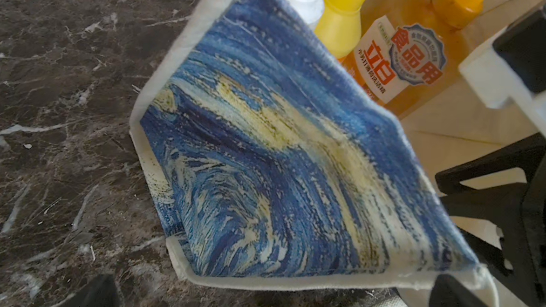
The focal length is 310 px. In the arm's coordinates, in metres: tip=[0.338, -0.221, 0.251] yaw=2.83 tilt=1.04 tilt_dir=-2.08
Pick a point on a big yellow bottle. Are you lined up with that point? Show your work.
Big yellow bottle: at (409, 53)
Where the gripper would land, going straight down: (193, 306)
Offset right in the picture ≈ 0.135 m
Offset up in the picture ≈ 0.167 m
Picture right, in the arm's axes = (cos(yaw), sin(yaw)) = (cos(2.83), sin(2.83)) = (-0.952, 0.307)
Picture up, in the arm's axes = (-sin(yaw), cos(yaw)) = (-0.307, -0.952)
Move = offset right · picture right + offset up · picture up = 0.135 · (-0.952, 0.307) + 0.167 · (-0.307, -0.952) = (-0.180, -0.118) m
Target = tip + move = (0.338, -0.221) + (-0.180, -0.118) = (0.158, -0.339) m
Distance to move = √((-0.180)² + (-0.118)²) = 0.215 m
Lined up (within 0.02 m)? 0.215 ≥ 0.02, so no
